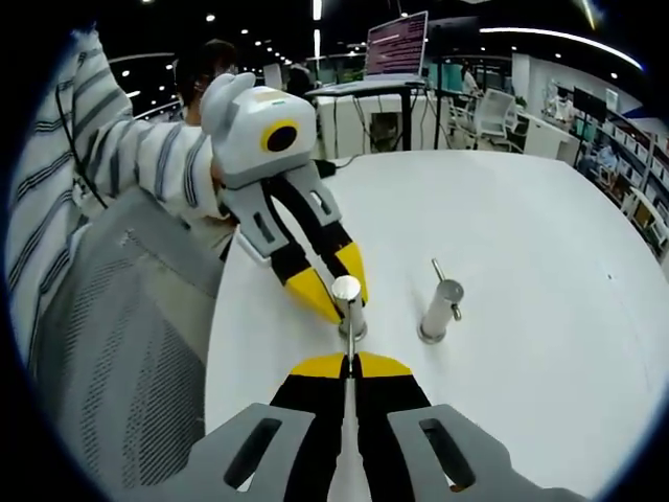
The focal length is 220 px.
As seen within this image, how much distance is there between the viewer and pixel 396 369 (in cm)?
8.7

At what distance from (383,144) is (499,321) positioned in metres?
2.436

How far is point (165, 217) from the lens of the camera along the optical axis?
203mm

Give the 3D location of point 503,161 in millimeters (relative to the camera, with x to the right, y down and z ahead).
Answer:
(432, -258, 451)

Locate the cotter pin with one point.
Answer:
(350,350)

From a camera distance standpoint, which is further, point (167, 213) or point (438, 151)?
point (438, 151)

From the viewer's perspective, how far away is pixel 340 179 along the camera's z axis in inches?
15.78

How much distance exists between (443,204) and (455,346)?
8.89 inches

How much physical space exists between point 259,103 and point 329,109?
6.292 feet

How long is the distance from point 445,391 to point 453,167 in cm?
43.3

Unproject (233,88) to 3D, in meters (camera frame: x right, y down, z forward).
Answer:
(-0.074, -0.112, 0.102)

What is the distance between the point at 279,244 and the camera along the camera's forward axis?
0.152 meters

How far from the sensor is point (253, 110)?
0.341ft

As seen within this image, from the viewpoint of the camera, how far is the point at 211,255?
10.35 inches

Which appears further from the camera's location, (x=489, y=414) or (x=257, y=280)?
(x=257, y=280)

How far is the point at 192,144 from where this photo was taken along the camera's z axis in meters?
0.179

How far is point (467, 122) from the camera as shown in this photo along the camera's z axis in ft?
5.704
